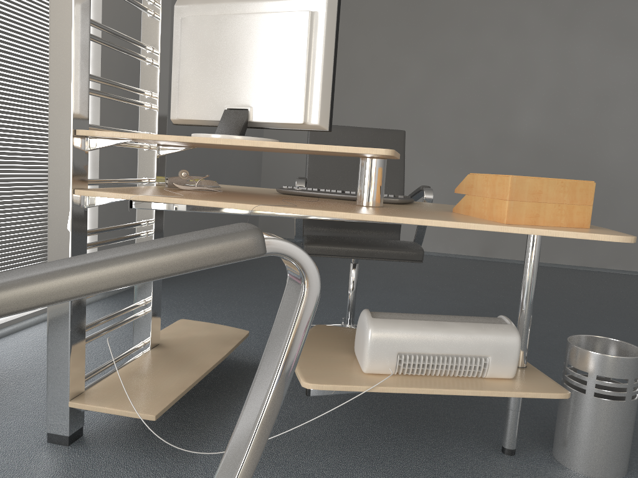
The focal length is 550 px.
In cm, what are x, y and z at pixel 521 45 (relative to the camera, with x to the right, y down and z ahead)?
(200, -190, 544)

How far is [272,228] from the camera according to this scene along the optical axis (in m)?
6.13

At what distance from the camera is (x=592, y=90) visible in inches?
211

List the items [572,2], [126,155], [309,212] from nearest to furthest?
[309,212], [126,155], [572,2]

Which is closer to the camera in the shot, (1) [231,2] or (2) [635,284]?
(1) [231,2]

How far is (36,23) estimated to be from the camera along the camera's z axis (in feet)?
8.49

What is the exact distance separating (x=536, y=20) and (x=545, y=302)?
119 inches

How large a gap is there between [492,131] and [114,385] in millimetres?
4820

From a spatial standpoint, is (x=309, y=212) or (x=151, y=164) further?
(x=151, y=164)

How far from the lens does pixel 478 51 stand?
5.52 meters

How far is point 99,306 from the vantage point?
301 centimetres

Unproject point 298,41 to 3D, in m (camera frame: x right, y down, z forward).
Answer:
(-0.05, -0.52, 1.46)

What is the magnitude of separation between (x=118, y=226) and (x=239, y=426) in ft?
4.75

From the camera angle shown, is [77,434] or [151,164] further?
[151,164]

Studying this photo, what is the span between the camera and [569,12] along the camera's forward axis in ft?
17.5

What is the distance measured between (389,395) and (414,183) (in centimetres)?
395

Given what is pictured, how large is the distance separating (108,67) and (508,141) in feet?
13.0

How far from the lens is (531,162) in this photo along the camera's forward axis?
5.54m

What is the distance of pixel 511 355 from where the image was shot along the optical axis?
152cm

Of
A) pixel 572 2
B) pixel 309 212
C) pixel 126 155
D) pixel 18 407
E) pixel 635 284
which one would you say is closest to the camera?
pixel 309 212

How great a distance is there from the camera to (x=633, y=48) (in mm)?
5254

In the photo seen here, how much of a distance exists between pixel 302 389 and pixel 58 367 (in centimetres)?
88

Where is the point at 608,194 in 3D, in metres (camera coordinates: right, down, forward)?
(2.85, -0.44, 5.44)
